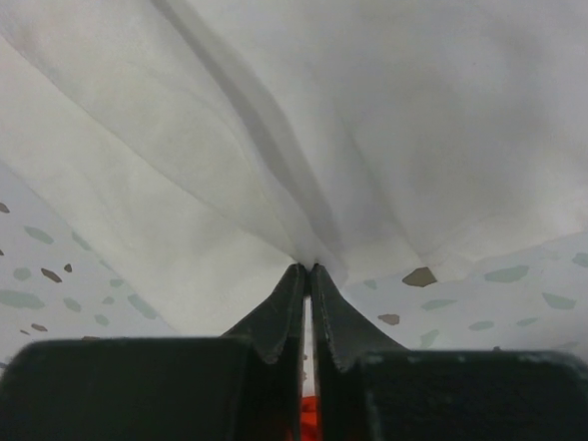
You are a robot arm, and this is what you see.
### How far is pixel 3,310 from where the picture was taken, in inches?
Roughly 8 in.

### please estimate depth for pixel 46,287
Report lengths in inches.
That's 8 in.

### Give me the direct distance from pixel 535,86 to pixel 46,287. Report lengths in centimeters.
Best guess: 22 cm.

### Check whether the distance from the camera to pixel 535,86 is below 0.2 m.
yes

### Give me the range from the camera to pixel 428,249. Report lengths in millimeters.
Roughly 145 mm.

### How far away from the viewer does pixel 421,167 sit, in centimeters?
Depth: 13 cm.

